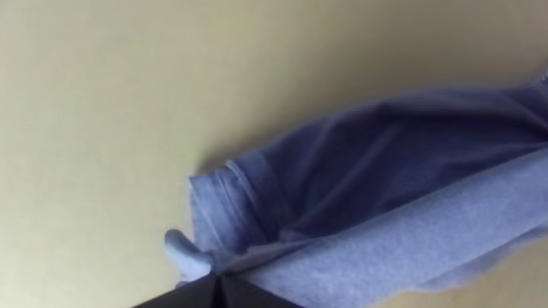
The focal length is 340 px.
[INFO] sensor-to-surface at (64,109) distance: 26.1 centimeters.
[INFO] camera range to the surface at (222,242): 22.9 centimeters.
[INFO] est. distance the surface at (126,136) to the surface at (57,62): 11.8 centimeters.
[INFO] the surface at (419,72) to the surface at (174,175) straight line: 23.9 centimeters.
